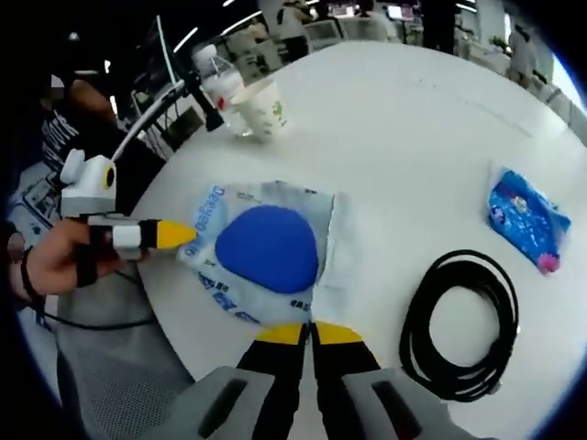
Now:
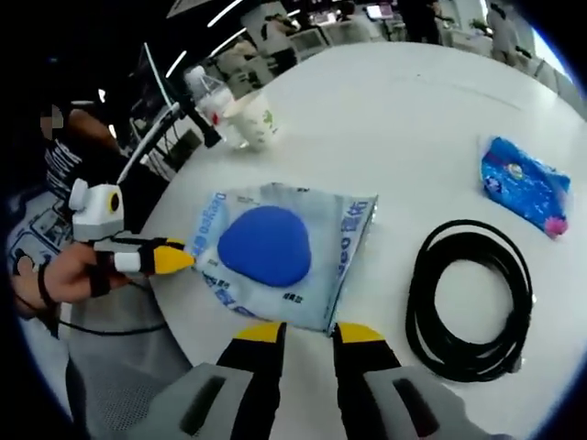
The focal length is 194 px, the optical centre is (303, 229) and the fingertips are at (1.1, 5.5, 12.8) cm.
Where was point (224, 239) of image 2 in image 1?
[222, 238]
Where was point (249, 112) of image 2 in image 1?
[259, 101]
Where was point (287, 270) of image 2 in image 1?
[292, 277]
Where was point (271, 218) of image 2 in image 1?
[274, 219]
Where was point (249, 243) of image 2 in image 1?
[250, 244]
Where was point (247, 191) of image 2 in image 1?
[247, 187]
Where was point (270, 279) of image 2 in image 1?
[274, 284]
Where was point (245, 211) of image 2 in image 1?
[245, 209]
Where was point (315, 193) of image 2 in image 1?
[324, 197]
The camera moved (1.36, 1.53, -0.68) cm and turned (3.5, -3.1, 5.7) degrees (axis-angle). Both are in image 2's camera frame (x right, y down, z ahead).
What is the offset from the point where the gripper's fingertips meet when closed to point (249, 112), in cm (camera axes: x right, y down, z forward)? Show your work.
Same point in image 1: (259, 101)
Lens distortion: significant, but it mostly cancels in the depth
With the camera's turn undone = (259, 101) rotated by (-3.5, 3.1, -5.7) degrees = (260, 123)
Parallax in x = 260 − 249 = 11 px
Pixels from centre = 260 − 303 = -43 px
Depth = (focal length × move right − pixels from centre × move ahead) ÷ parallax = (194 × 1.36 − (-43) × (-0.68)) ÷ 11 = (263.84 − 29.24) ÷ 11 = 234.6 ÷ 11 = 21.3 cm
Right of the camera ≈ -7.0 cm
Down from the camera ≈ -15.2 cm
Offset = (right, down, depth) − fingertips = (-7.0, -15.2, 21.3) − (1.1, 5.5, 12.8) = (-8.1, -20.7, 8.5) cm
Between the fingers? no
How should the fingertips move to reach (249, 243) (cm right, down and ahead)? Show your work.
Same point in image 1: (250, 244)
Lens distortion: small
With the camera's turn undone = (250, 244) rotated by (-3.5, 3.1, -5.7) degrees = (263, 260)
Parallax in y = 260 − 243 = 17 px
Pixels from centre = 260 − 229 = 31 px
Depth = (focal length × move down − pixels from centre × move ahead) ÷ parallax = (194 × 1.53 − 31 × (-0.68)) ÷ 17 = (296.82 − (-21.08)) ÷ 17 = 317.9 ÷ 17 = 18.7 cm
Right of the camera ≈ -5.4 cm
Down from the camera ≈ 1.4 cm
Offset = (right, down, depth) − fingertips = (-5.4, 1.4, 18.7) − (1.1, 5.5, 12.8) = (-6.5, -4.1, 5.9) cm
Between the fingers? no
